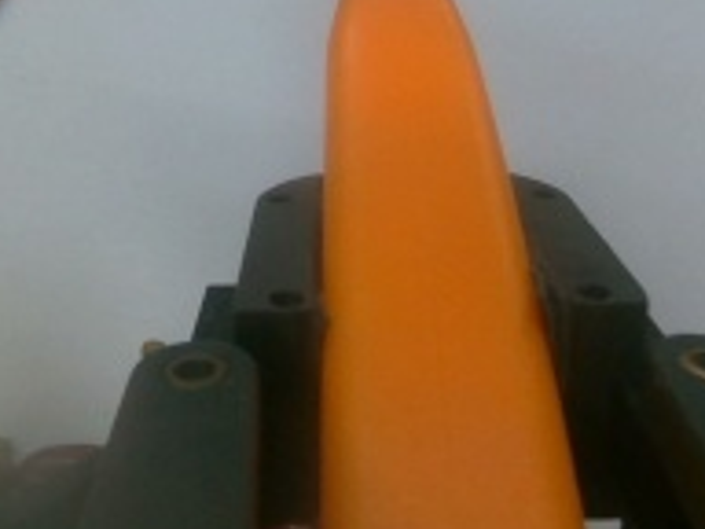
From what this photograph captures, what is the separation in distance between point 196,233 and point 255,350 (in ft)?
0.35

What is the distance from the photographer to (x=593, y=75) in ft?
0.73

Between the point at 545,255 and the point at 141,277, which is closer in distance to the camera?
the point at 545,255

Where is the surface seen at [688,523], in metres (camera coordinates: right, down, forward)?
(0.025, 0.020, 0.063)

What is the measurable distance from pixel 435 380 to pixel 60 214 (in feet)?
0.45

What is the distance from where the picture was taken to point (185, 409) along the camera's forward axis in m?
0.07

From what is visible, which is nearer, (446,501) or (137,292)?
(446,501)

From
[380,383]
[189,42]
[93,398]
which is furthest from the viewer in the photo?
[189,42]

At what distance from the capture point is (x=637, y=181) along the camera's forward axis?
0.628ft

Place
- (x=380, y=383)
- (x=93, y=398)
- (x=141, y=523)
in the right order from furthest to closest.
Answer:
1. (x=93, y=398)
2. (x=380, y=383)
3. (x=141, y=523)

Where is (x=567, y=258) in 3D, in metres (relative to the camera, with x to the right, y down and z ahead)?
(0.023, -0.001, 0.086)

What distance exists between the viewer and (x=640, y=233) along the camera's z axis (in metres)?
0.18

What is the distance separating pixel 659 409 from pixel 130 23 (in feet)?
0.70

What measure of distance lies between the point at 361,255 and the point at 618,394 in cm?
2.9

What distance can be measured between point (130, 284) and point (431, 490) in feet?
0.39

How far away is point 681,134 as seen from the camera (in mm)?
204

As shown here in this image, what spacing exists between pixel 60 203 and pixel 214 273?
0.149ft

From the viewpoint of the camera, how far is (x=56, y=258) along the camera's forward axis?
175 mm

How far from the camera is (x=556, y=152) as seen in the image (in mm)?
199

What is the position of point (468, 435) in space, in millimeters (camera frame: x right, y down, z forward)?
(10, 15, 71)

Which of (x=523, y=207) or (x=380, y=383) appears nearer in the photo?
(x=380, y=383)

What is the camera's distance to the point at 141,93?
216 mm

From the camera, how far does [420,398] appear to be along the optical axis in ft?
0.24
